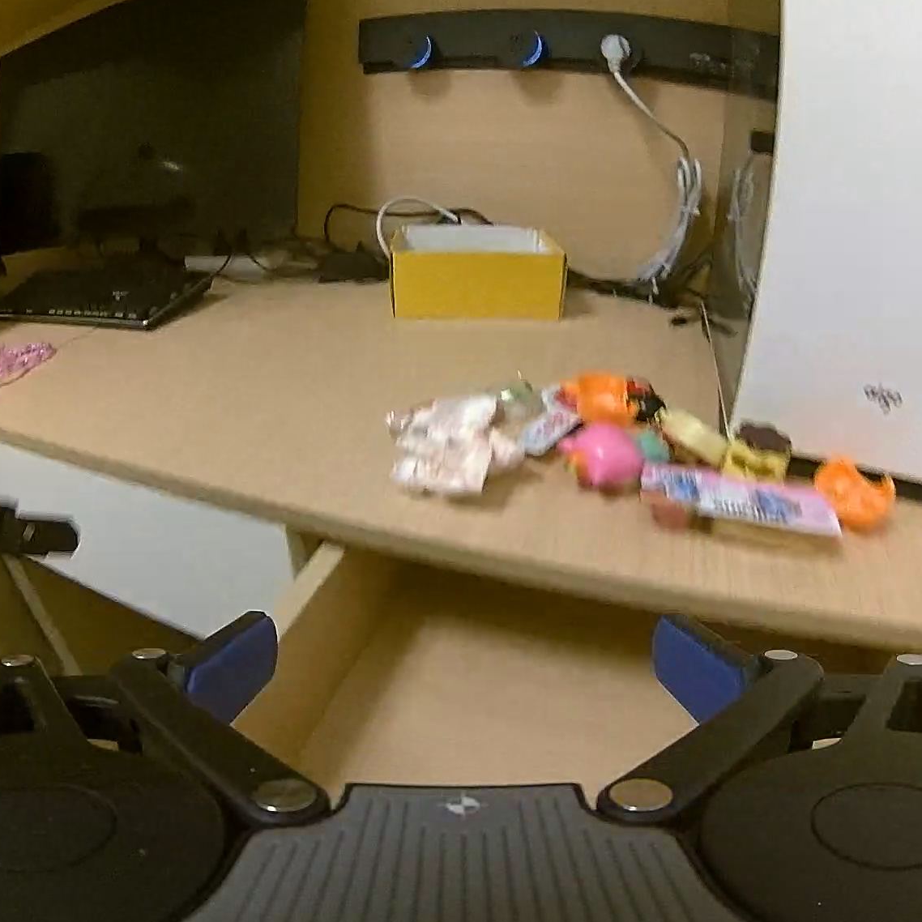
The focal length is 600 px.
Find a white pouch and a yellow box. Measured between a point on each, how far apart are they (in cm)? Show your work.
White pouch: at (448, 447), depth ~ 35.5 cm
Yellow box: at (476, 285), depth ~ 63.7 cm
Difference in the image plane ~ 19.9 cm
Depth difference = 63.7 - 35.5 = 28.2 cm
Total distance = sqrt(difference in the image plane**2 + depth difference**2) = sqrt(19.9**2 + 28.2**2) = 34.5 cm
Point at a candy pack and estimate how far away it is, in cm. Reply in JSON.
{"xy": [740, 500], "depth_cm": 31.6}
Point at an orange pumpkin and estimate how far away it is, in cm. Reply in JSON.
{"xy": [606, 399], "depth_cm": 39.5}
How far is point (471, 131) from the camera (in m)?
0.691
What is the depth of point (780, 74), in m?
0.244
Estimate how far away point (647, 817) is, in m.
0.054
